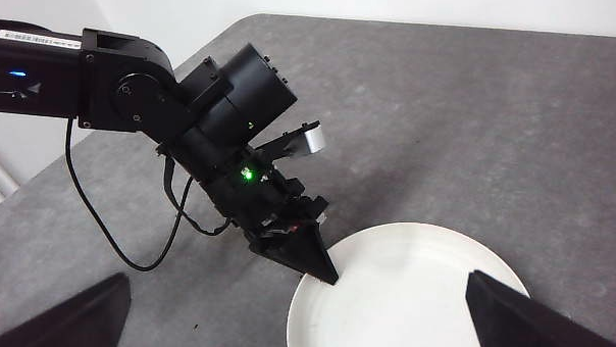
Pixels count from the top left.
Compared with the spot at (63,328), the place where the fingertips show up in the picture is higher.
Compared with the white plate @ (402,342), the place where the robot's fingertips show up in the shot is higher.
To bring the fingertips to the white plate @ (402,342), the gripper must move 9.2 cm to the right, 21.3 cm down and 22.3 cm forward.
